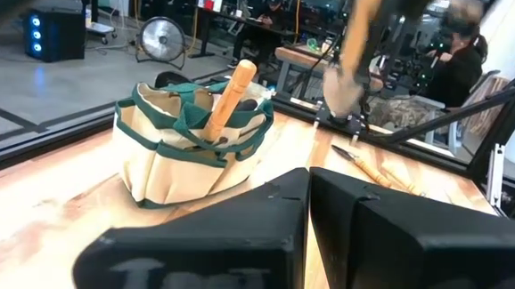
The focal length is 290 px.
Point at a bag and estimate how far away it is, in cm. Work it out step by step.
Pixel: (178, 168)
Edges: (115, 145), (260, 144)
Span in the image = sqrt((260 - 115)^2 + (145 - 144)^2) = 145 px
Physical span ≈ 17.1 cm
Depth = focal length * physical span / span in the image = 290 * 17.1 / 145 = 34.2 cm
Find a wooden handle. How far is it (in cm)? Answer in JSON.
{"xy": [246, 70], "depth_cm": 26.1}
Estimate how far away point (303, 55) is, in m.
1.980
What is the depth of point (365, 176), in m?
0.587
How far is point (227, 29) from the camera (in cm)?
534.2
